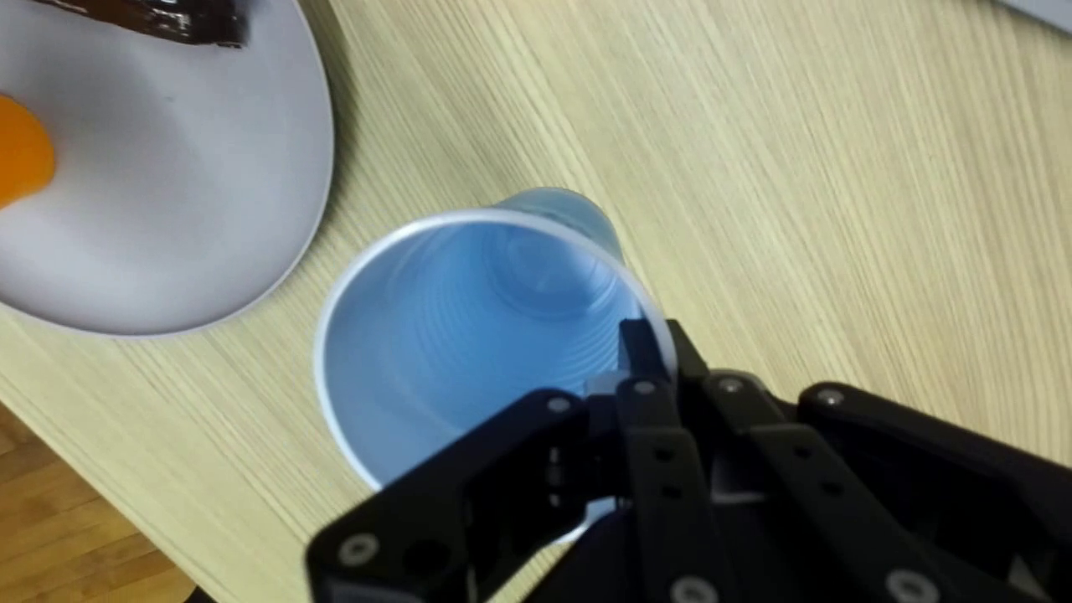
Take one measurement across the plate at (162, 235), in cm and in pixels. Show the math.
True size: about 15.4 cm
Edges: (57, 168), (331, 168)
Size in the image = 331 - 57 = 274 px
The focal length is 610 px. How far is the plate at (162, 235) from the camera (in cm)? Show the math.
Depth = focal length * true size / size in the image = 610 * 15.4 / 274 = 34.3 cm
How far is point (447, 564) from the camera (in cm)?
8.8
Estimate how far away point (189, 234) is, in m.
0.353
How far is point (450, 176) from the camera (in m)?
0.341
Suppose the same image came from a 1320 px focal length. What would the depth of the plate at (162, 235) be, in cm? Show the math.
Depth = focal length * true size / size in the image = 1320 * 15.4 / 274 = 74.2 cm
